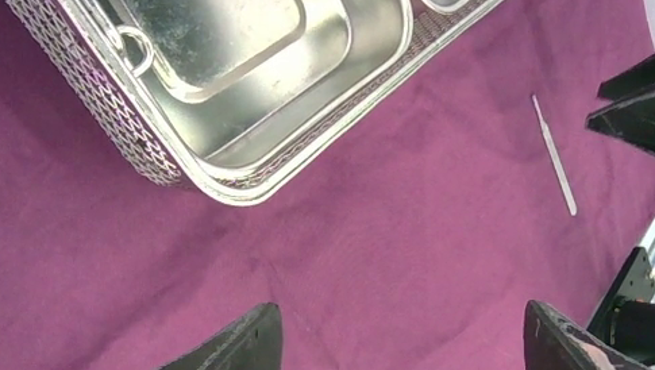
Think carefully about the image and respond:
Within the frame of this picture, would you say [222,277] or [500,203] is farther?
[500,203]

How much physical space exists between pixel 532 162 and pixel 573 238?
0.10 m

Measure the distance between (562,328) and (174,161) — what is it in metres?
0.16

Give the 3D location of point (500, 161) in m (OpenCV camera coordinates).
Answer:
(0.138, -0.019, 0.456)

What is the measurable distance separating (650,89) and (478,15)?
14.4cm

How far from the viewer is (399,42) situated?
322mm

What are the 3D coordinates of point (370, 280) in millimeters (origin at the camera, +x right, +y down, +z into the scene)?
(28, 61, 370)

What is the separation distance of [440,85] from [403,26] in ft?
0.32

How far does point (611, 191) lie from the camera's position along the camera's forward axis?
571 millimetres

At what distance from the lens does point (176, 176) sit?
24.1 cm

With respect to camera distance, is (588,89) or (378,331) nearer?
(378,331)

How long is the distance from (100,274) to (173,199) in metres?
0.05

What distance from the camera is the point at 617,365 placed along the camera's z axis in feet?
0.29

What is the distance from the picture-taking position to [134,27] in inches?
11.04

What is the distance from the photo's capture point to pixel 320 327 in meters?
0.34

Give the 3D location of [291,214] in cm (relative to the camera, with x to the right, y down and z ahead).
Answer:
(-1.9, 1.7, 33.5)

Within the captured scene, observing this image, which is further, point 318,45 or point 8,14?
point 318,45

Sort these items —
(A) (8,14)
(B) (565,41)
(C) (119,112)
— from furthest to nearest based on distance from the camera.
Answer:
(B) (565,41) > (A) (8,14) > (C) (119,112)

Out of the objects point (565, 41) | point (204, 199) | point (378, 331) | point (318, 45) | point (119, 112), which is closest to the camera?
point (119, 112)

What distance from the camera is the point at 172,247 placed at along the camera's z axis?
0.964ft

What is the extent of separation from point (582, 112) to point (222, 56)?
0.37m

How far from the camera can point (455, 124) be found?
422mm

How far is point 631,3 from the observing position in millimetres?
601
